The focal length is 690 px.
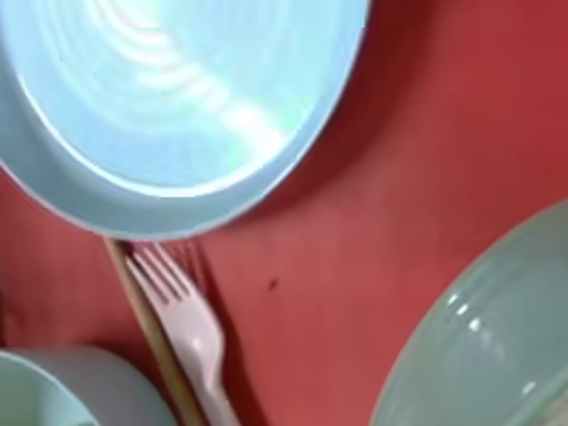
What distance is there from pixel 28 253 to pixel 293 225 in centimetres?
13.3

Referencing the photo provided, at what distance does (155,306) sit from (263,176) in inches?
3.08

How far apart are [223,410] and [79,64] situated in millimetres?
143

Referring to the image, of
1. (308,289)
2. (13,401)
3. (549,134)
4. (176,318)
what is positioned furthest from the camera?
(13,401)

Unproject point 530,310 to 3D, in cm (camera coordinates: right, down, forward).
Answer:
(2.7, 1.0, 7.1)

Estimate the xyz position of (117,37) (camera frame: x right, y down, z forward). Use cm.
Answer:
(-5.9, -6.3, 26.4)

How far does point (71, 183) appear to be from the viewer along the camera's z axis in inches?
10.95

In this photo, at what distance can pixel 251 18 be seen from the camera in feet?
0.77

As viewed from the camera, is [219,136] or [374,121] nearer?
[374,121]

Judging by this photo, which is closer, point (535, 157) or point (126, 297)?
point (535, 157)

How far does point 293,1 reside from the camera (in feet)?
0.73

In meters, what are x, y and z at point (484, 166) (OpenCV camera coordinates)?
(0.062, -0.014, 0.208)

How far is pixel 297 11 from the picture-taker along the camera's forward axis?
0.730 feet

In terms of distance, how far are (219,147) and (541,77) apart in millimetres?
111

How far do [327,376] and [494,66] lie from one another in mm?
121

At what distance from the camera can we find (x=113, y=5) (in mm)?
263

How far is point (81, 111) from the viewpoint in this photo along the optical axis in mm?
278

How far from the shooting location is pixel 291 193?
0.24 metres

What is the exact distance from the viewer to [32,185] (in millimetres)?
278

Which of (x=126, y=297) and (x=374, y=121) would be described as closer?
(x=374, y=121)

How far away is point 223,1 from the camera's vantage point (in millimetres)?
239

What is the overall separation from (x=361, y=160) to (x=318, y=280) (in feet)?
0.15

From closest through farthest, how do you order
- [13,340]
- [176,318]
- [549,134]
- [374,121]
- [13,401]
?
[549,134] < [374,121] < [176,318] < [13,401] < [13,340]
